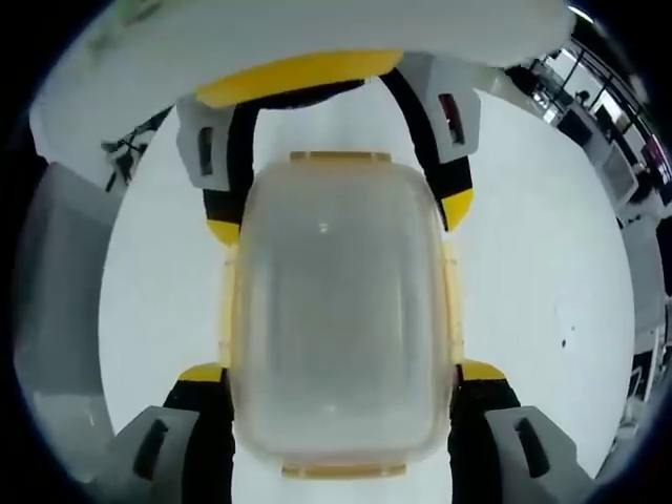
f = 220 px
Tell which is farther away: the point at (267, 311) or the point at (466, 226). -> the point at (466, 226)
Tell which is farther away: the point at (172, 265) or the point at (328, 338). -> the point at (172, 265)
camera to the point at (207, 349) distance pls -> approx. 15.2 centimeters
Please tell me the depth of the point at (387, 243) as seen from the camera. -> approx. 15.3 centimeters
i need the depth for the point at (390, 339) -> approx. 13.5 centimeters
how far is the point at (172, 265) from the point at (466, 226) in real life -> approx. 29.2 centimeters
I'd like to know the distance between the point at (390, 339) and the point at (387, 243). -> approx. 6.6 centimeters
